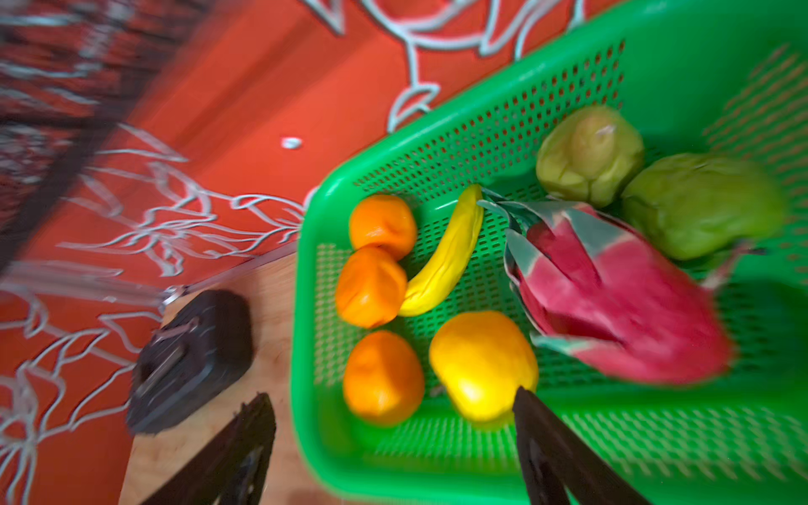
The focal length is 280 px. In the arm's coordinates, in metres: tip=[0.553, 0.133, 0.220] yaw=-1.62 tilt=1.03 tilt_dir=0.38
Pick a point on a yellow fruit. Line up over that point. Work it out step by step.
Yellow fruit: at (481, 351)
Spot straight below the gripper: (495, 393)
Gap right in the image: about -0.006 m
Gap up in the image: about 0.025 m
Image right, in the arm's axes = (cos(yaw), sin(yaw)) = (cos(-1.62), sin(-1.62)) = (-0.049, -0.999)
Image up, in the arm's axes = (-sin(yaw), cos(yaw)) = (0.999, -0.049)
Move = gap right * image right + gap up * image up = -0.006 * (-0.049, -0.999) + 0.025 * (0.999, -0.049) = (0.025, 0.005) m
Goal = tip + move = (0.553, 0.133) + (0.025, 0.005) = (0.578, 0.138) m
Length of the move = sqrt(0.025^2 + 0.005^2) = 0.025 m
Lined up before the move (within 0.02 m)? 0.025 >= 0.02, so no
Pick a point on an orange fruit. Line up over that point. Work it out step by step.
Orange fruit: at (383, 383)
Spot straight below the gripper: (495, 393)
Gap right in the image: about -0.093 m
Gap up in the image: about 0.006 m
Image right, in the arm's axes = (cos(yaw), sin(yaw)) = (cos(-1.62), sin(-1.62)) = (-0.049, -0.999)
Image up, in the arm's axes = (-sin(yaw), cos(yaw)) = (0.999, -0.049)
Move = gap right * image right + gap up * image up = -0.093 * (-0.049, -0.999) + 0.006 * (0.999, -0.049) = (0.011, 0.093) m
Goal = tip + move = (0.553, 0.133) + (0.011, 0.093) = (0.564, 0.226) m
Length of the move = sqrt(0.011^2 + 0.093^2) = 0.094 m
Lined up before the move (within 0.02 m)? 0.094 >= 0.02, so no
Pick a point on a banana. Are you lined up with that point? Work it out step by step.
Banana: at (430, 286)
Spot straight below the gripper: (495, 393)
Gap right in the image: about -0.059 m
Gap up in the image: about 0.086 m
Image right, in the arm's axes = (cos(yaw), sin(yaw)) = (cos(-1.62), sin(-1.62)) = (-0.049, -0.999)
Image up, in the arm's axes = (-sin(yaw), cos(yaw)) = (0.999, -0.049)
Move = gap right * image right + gap up * image up = -0.059 * (-0.049, -0.999) + 0.086 * (0.999, -0.049) = (0.089, 0.055) m
Goal = tip + move = (0.553, 0.133) + (0.089, 0.055) = (0.642, 0.188) m
Length of the move = sqrt(0.089^2 + 0.055^2) = 0.105 m
Lined up (within 0.02 m)? 0.105 >= 0.02, so no
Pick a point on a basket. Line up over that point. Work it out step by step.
Basket: at (700, 67)
Spot straight below the gripper: (495, 393)
Gap right in the image: about 0.165 m
Gap up in the image: about 0.192 m
Image right, in the arm's axes = (cos(yaw), sin(yaw)) = (cos(-1.62), sin(-1.62)) = (-0.049, -0.999)
Image up, in the arm's axes = (-sin(yaw), cos(yaw)) = (0.999, -0.049)
Move = gap right * image right + gap up * image up = 0.165 * (-0.049, -0.999) + 0.192 * (0.999, -0.049) = (0.184, -0.174) m
Goal = tip + move = (0.553, 0.133) + (0.184, -0.174) = (0.737, -0.041) m
Length of the move = sqrt(0.184^2 + (-0.174)^2) = 0.253 m
Lined up before the move (within 0.02 m)? 0.253 >= 0.02, so no
